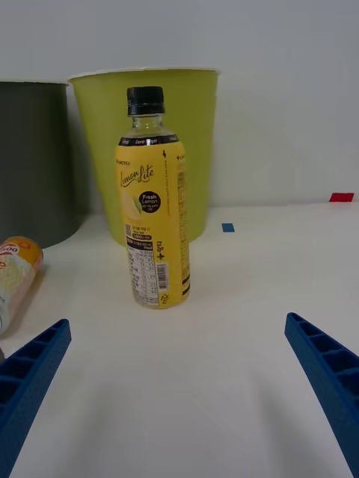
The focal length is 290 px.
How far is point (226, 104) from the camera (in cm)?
49.8
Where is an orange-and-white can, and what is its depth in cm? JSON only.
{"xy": [15, 273], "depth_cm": 30.3}
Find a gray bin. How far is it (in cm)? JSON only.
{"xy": [34, 160], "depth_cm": 39.3}
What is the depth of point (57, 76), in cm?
47.5
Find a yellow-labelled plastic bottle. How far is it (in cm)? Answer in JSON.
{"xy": [152, 200], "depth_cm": 24.9}
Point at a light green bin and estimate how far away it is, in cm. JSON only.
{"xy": [191, 134], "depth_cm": 36.8}
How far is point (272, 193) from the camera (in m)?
0.571
